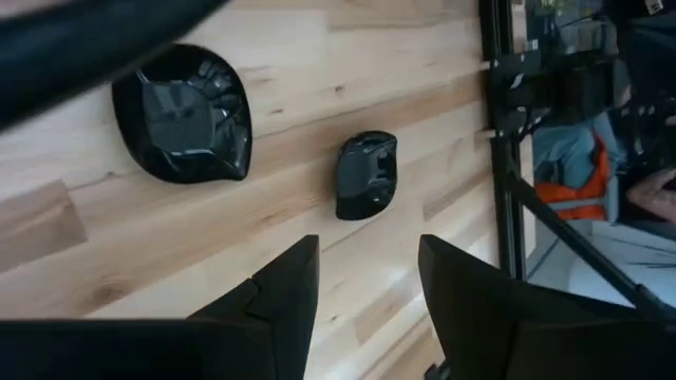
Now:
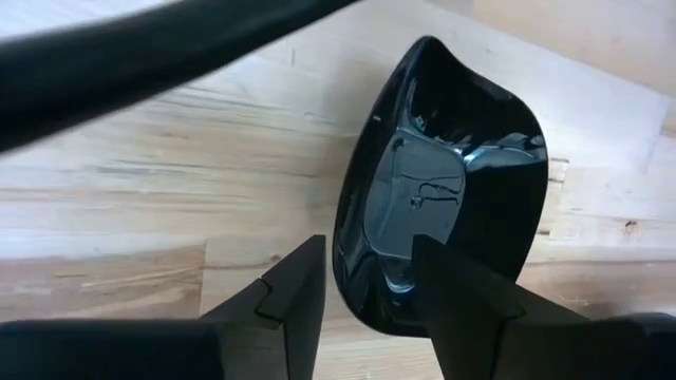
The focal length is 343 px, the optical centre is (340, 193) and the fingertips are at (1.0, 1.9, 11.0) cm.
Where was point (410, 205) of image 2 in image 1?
[174, 119]
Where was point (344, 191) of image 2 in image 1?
[124, 125]
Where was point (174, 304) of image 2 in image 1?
[60, 215]
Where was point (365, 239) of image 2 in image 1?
[149, 140]
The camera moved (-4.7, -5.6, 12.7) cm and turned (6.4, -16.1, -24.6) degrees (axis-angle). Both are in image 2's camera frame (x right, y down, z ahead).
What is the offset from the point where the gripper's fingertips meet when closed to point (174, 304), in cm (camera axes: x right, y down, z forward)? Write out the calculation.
Match in image 1: (60, 215)
Lens distortion: small
With the camera's turn undone = (60, 215) rotated by (-6.4, 16.1, 24.6) degrees = (198, 165)
Parallax in y = 165 − 304 = -139 px
Pixels from centre = 165 − 193 = -28 px
Depth = (focal length × move down − pixels from centre × move ahead) ÷ parallax = (343 × (-5.6) − (-28) × 12.7) ÷ (-139) = (-1920.8 − (-355.6)) ÷ (-139) = -1565.2 ÷ (-139) = 11.3 cm
Right of the camera = (x − centre x) × depth ÷ focal length = (174 − 340) × 11.3 ÷ 343 = -5.5 cm
Down from the camera = (y − centre y) × depth ÷ focal length = (304 − 193) × 11.3 ÷ 343 = 3.7 cm
From the fingertips = (right, down, depth) − fingertips = (-5.5, 3.7, 11.3) − (1.0, 1.9, 11.0) = (-6.5, 1.8, 0.3) cm
Between the fingers? no
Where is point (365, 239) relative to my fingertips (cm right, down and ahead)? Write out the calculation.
Match in image 1: (149, 140)
Lens distortion: small
With the camera's turn undone = (149, 140) rotated by (-6.4, 16.1, 24.6) degrees = (287, 134)
Parallax in y = 134 − 239 = -105 px
Pixels from centre = 134 − 193 = -59 px
Depth = (focal length × move down − pixels from centre × move ahead) ÷ parallax = (343 × (-5.6) − (-59) × 12.7) ÷ (-105) = (-1920.8 − (-749.3)) ÷ (-105) = -1171.5 ÷ (-105) = 11.2 cm
Right of the camera = (x − centre x) × depth ÷ focal length = (365 − 340) × 11.2 ÷ 343 = 0.8 cm
Down from the camera = (y − centre y) × depth ÷ focal length = (239 − 193) × 11.2 ÷ 343 = 1.5 cm
From the fingertips = (right, down, depth) − fingertips = (0.8, 1.5, 11.2) − (1.0, 1.9, 11.0) = (-0.2, -0.4, 0.2) cm
Between the fingers? yes
